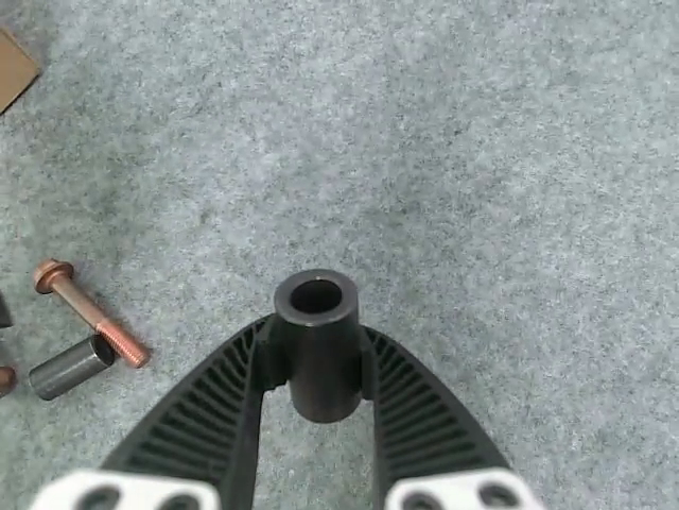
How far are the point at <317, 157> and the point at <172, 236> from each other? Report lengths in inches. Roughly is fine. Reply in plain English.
The distance of the point at <317, 157> from the point at <172, 236> is about 4 inches.
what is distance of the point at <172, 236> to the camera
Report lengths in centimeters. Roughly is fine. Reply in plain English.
The camera is separated from the point at <172, 236> by 26 centimeters.
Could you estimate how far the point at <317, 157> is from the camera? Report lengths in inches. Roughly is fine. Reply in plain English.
The point at <317, 157> has a depth from the camera of 11 inches.
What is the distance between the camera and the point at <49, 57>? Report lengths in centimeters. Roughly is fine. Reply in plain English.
Looking through the camera, the point at <49, 57> is about 31 centimeters away.
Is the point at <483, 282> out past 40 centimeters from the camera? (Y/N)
N
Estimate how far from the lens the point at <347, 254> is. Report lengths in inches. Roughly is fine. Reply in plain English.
The distance from the camera to the point at <347, 254> is 10 inches.
